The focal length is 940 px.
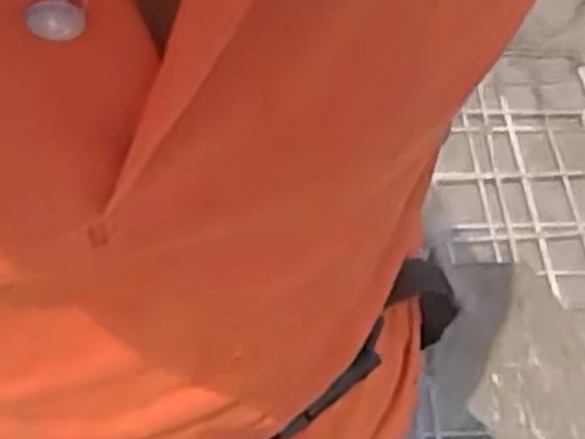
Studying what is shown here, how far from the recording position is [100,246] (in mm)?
222

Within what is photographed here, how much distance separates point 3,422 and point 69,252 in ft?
0.304

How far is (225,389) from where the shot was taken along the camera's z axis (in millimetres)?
311

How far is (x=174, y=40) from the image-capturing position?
0.174 metres

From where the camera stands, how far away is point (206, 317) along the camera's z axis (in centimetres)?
27.2

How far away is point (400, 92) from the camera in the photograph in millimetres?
230

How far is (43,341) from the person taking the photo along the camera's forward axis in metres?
0.254

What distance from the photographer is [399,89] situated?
0.229 meters

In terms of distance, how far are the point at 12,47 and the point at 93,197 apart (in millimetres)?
45

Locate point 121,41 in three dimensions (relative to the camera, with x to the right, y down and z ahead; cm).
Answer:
(-3.3, -3.5, 17.8)

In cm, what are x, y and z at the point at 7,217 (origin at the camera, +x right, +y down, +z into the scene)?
(-6.4, 0.0, 20.5)

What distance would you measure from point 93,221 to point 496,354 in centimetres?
39.7

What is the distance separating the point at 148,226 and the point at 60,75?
5.3 centimetres

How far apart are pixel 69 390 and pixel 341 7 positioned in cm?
14.8

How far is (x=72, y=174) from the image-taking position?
0.200 metres

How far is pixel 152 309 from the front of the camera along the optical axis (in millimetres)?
255

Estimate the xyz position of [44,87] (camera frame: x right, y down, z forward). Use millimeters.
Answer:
(-50, -26, 182)
